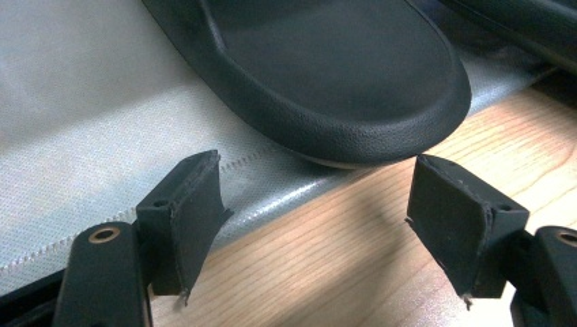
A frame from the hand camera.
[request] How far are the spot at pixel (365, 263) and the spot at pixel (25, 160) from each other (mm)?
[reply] 143 mm
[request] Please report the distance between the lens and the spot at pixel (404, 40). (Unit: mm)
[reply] 111 mm
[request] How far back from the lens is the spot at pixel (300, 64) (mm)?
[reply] 104 mm
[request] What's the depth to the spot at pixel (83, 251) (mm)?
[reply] 60 mm
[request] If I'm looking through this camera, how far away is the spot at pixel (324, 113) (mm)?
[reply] 93 mm
